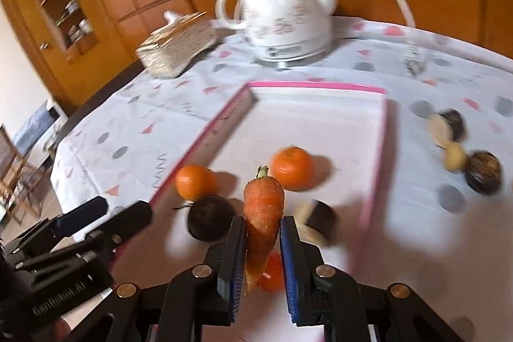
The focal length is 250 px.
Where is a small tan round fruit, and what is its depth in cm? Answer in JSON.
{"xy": [454, 156], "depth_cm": 17.8}
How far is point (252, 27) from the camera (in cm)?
37.2
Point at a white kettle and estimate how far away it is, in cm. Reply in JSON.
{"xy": [286, 9], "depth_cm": 32.6}
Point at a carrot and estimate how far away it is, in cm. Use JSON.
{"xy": [262, 193], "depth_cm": 12.2}
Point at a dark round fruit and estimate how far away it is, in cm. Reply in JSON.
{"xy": [210, 214], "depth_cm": 20.2}
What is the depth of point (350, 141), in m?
0.247
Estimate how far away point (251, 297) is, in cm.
16.7
